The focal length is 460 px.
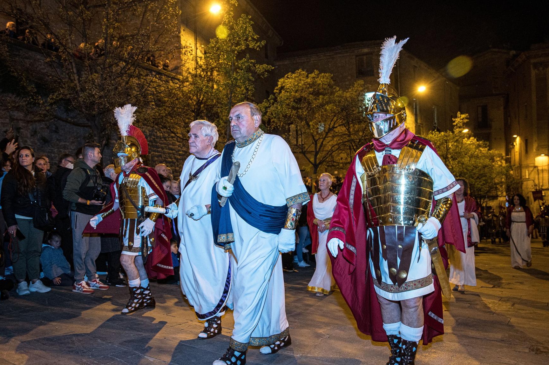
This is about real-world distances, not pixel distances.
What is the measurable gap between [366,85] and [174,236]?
99.2ft

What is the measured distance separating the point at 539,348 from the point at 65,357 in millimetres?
4813

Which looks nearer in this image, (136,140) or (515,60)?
(136,140)

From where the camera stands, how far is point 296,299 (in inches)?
297

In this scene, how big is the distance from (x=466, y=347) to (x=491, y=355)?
31 centimetres

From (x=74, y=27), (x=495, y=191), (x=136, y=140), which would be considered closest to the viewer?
(x=136, y=140)

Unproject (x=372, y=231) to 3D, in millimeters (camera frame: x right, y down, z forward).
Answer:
(832, 422, 3926)

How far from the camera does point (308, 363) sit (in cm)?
428

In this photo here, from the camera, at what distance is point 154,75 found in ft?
61.8

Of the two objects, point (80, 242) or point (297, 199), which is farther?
point (80, 242)

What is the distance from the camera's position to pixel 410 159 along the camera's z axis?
376 centimetres

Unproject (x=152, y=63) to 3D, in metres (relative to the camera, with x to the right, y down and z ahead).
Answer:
(-5.36, -5.21, 20.14)

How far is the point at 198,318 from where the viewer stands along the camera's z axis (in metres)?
5.24

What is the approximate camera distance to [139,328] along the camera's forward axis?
17.8 feet

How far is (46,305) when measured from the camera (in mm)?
6662

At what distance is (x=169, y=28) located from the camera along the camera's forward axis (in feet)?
57.3

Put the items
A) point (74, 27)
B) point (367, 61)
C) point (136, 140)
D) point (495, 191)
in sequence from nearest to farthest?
1. point (136, 140)
2. point (74, 27)
3. point (367, 61)
4. point (495, 191)

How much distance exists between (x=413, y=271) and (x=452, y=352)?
1559 millimetres

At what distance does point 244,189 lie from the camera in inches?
171

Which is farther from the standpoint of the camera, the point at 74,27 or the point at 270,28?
the point at 270,28

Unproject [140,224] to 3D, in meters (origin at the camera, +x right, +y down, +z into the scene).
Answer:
(-1.81, 0.57, 6.18)

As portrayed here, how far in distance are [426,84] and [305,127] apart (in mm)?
7707

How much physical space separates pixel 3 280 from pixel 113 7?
36.7 ft
